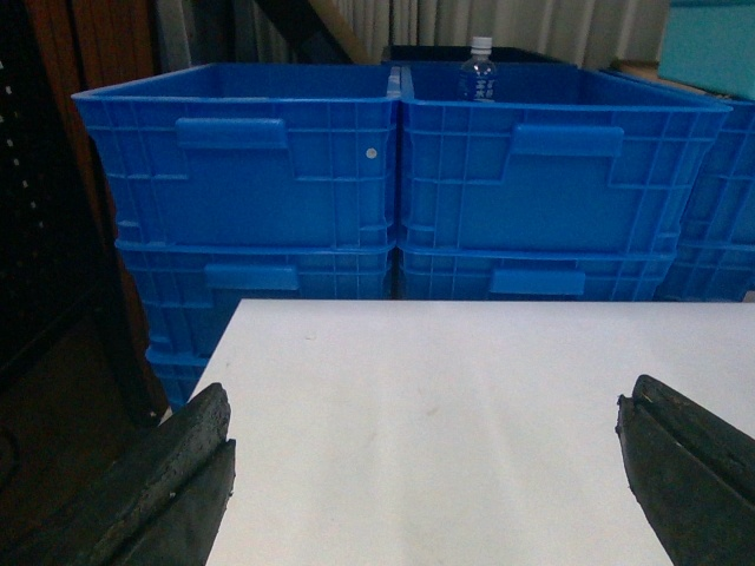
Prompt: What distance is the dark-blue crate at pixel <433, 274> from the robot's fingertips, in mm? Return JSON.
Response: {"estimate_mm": 450}

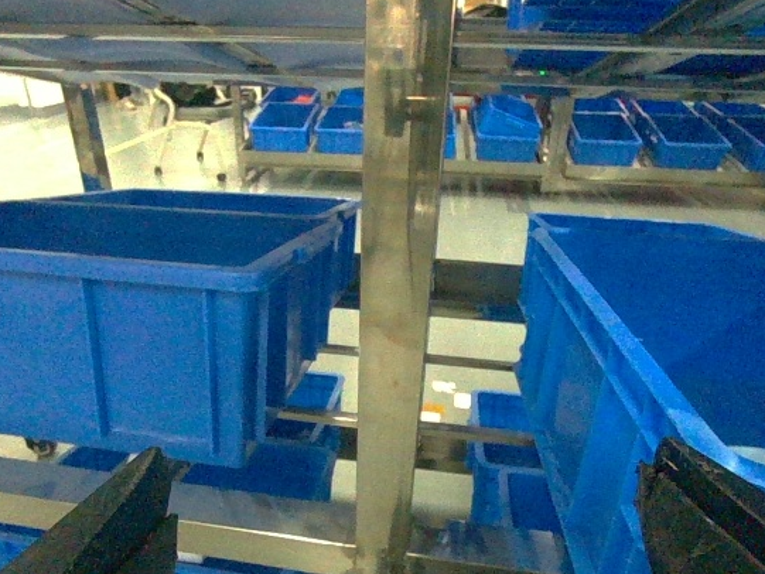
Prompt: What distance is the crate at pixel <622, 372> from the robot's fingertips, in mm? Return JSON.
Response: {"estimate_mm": 268}

